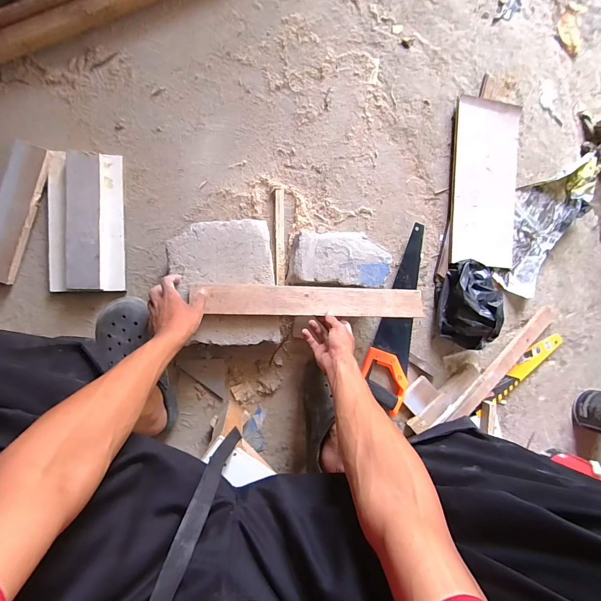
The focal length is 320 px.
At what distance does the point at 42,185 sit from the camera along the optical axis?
60.9cm

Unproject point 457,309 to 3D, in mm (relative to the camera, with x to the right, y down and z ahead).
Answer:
(366, 20, 736)

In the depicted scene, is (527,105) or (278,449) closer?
(278,449)

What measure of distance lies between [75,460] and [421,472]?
327mm

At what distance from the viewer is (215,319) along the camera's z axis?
0.61m

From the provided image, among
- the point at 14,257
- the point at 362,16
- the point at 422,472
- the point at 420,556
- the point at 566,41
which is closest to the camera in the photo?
the point at 420,556

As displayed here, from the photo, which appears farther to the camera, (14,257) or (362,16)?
(362,16)

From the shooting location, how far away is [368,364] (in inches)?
28.16

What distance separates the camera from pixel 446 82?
76.1cm

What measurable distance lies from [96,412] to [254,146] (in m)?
0.60

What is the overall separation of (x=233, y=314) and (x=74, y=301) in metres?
0.33

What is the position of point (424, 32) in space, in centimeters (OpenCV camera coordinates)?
(29.6, -64.0, 75.6)

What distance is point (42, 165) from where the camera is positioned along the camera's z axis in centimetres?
60.6

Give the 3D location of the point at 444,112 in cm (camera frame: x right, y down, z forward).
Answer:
(34.7, -45.4, 76.3)

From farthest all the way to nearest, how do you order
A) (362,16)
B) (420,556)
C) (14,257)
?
(362,16) → (14,257) → (420,556)

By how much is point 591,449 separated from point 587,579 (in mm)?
875

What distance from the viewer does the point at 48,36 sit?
1.999 ft

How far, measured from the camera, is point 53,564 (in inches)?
11.09

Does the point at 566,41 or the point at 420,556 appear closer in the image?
the point at 420,556

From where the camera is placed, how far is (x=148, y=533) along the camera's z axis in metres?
0.34

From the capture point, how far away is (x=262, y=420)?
0.70 metres

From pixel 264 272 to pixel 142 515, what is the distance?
419 millimetres

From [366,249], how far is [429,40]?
21.77 inches
